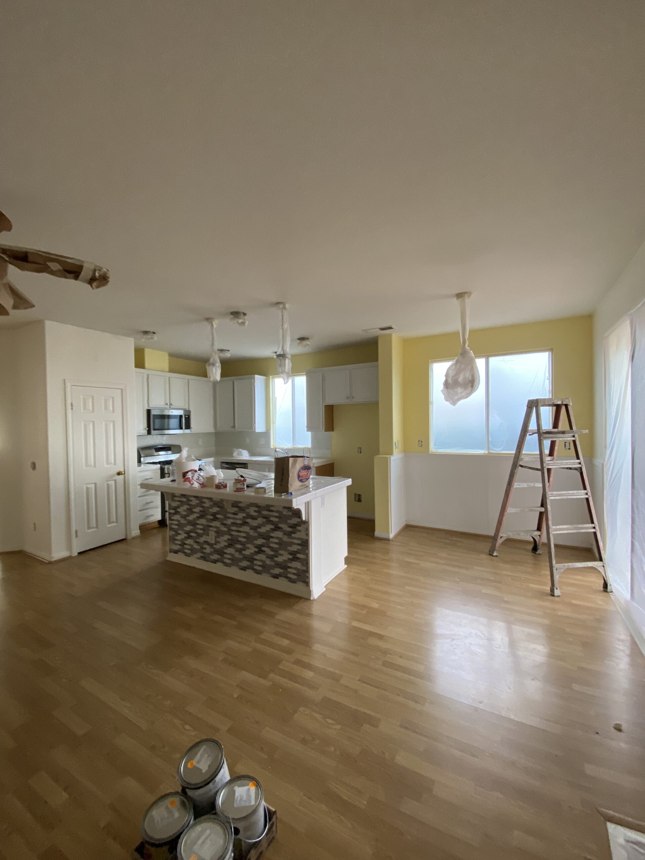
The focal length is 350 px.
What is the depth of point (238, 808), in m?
1.201
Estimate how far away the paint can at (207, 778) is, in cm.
127.5
